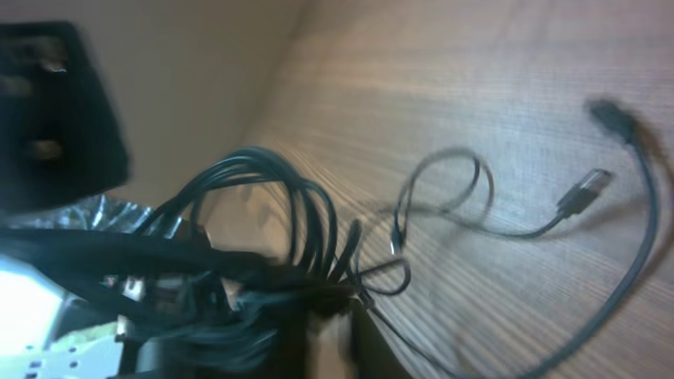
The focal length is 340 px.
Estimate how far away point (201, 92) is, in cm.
78.9
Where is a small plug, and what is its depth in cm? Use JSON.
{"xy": [583, 193], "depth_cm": 21.1}
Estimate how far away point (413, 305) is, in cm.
28.5
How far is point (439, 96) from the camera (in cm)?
34.3
